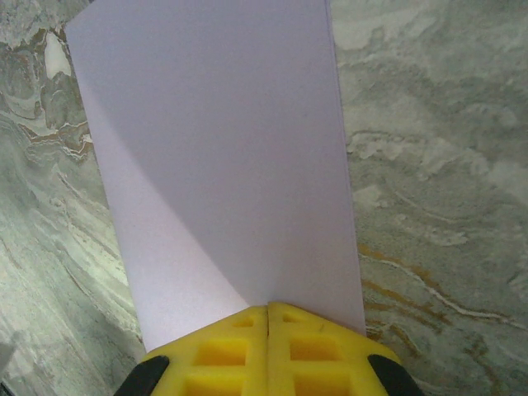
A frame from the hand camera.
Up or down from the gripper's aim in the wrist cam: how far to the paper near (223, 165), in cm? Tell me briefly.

Estimate: 4.1 centimetres up.

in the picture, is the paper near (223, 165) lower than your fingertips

No.

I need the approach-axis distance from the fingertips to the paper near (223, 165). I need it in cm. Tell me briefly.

Looks like 1.9 centimetres.

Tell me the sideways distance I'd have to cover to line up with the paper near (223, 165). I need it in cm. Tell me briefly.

For the paper near (223, 165): 1.3 centimetres left.

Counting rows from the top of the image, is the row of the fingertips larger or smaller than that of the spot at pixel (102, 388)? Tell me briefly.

The row number is smaller for the fingertips.

